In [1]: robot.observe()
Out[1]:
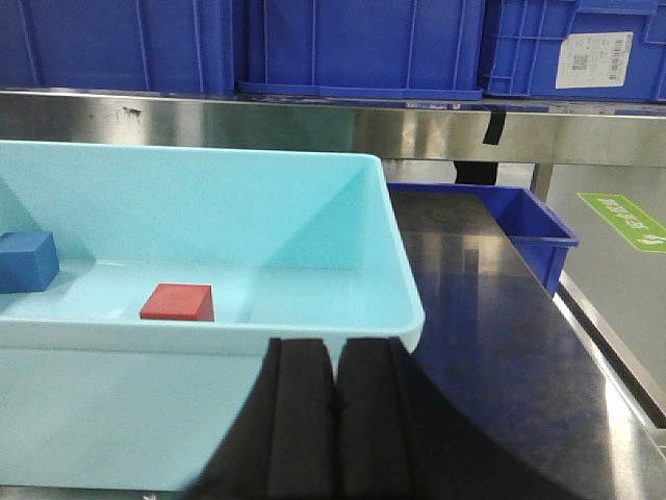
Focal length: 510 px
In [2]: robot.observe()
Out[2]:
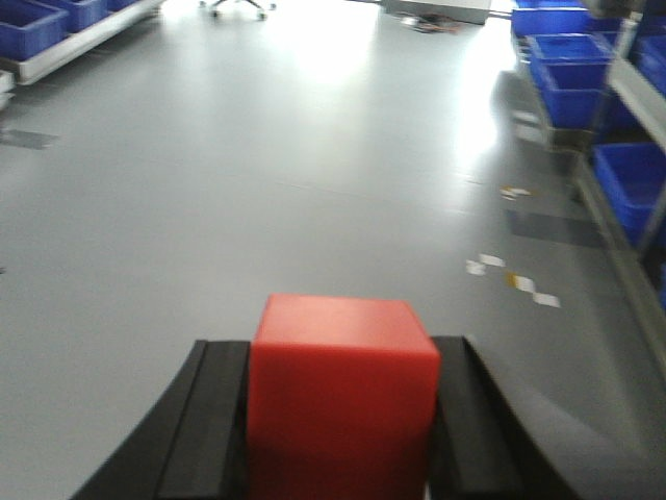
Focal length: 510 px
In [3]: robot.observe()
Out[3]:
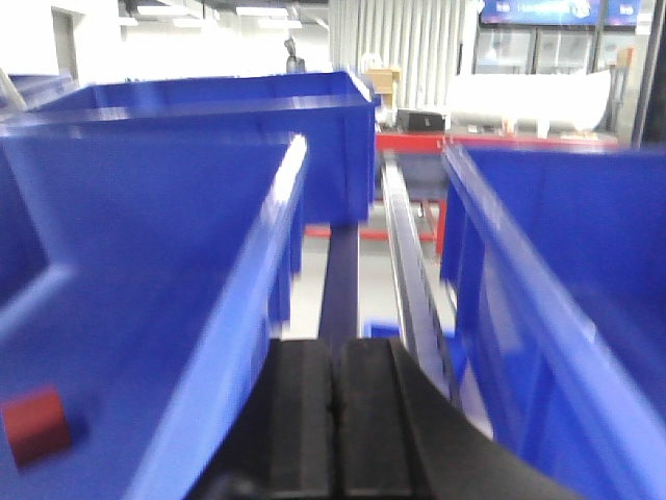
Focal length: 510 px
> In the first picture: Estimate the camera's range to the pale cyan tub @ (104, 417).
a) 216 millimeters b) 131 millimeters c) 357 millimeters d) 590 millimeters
a) 216 millimeters
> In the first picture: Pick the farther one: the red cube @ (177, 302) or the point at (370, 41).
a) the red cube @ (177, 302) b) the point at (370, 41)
b) the point at (370, 41)
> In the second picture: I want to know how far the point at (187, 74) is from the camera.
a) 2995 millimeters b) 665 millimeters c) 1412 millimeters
a) 2995 millimeters
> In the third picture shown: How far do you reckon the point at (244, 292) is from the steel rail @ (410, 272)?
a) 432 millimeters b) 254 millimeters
a) 432 millimeters
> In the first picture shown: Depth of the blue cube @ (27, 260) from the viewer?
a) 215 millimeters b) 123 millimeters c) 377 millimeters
c) 377 millimeters
